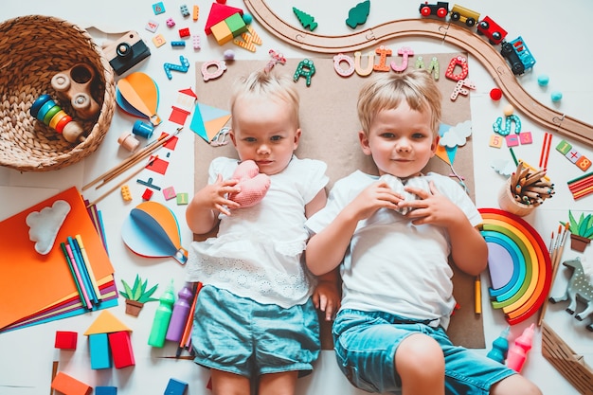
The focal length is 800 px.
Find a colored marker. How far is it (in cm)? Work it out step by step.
Location: (81, 269)
Opposite edges: (69, 236), (94, 302)
Apparent size = sqrt((94 - 69)^2 + (302 - 236)^2) = 71 px
Physical size: about 14.8 cm
Distance from the camera = focal length * physical size / apparent size = 800 * 14.8 / 71 = 166.8 cm
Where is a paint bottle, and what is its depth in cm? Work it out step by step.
Location: (162, 317)
Opposite edges: (154, 346), (171, 279)
Apparent size = sqrt((171 - 154)^2 + (346 - 279)^2) = 69 px
Physical size: about 13.9 cm
Distance from the camera = focal length * physical size / apparent size = 800 * 13.9 / 69 = 161.2 cm
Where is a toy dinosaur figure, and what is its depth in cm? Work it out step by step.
Location: (578, 291)
Opposite edges: (573, 260), (587, 329)
Apparent size = sqrt((587 - 573)^2 + (329 - 260)^2) = 70 px
Physical size: about 14.1 cm
Distance from the camera = focal length * physical size / apparent size = 800 * 14.1 / 70 = 161.1 cm
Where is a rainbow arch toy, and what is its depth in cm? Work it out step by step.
Location: (515, 264)
Opposite edges: (502, 210), (528, 317)
Apparent size = sqrt((528 - 502)^2 + (317 - 210)^2) = 110 px
Physical size: about 22.2 cm
Distance from the camera = focal length * physical size / apparent size = 800 * 22.2 / 110 = 161.5 cm
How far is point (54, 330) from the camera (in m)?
1.657
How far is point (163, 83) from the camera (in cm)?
176.5
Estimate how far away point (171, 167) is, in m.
1.729
